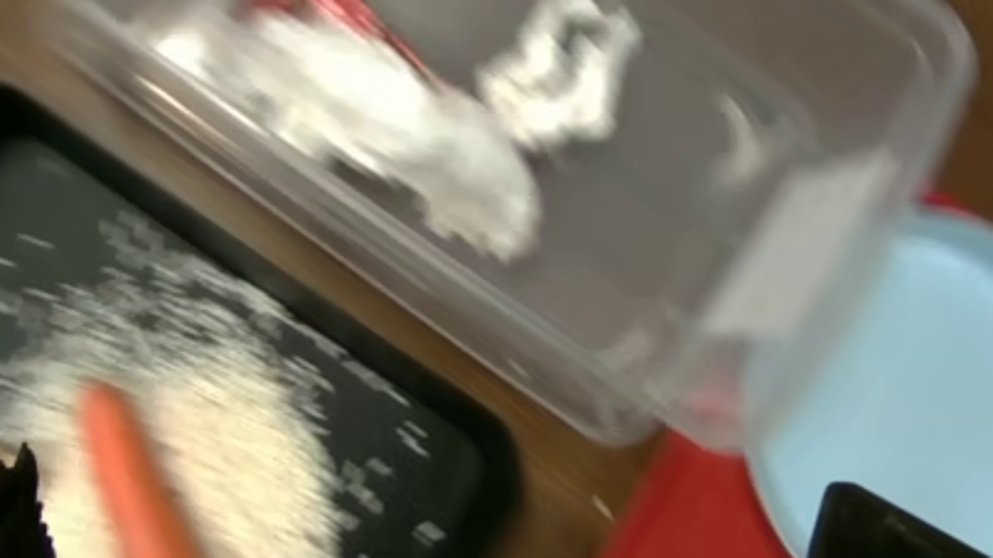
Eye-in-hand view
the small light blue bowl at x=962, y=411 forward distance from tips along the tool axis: 8.8 inches
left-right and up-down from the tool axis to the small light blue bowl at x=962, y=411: right by 9.6 inches, down by 6.2 inches
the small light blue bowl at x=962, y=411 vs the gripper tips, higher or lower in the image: higher
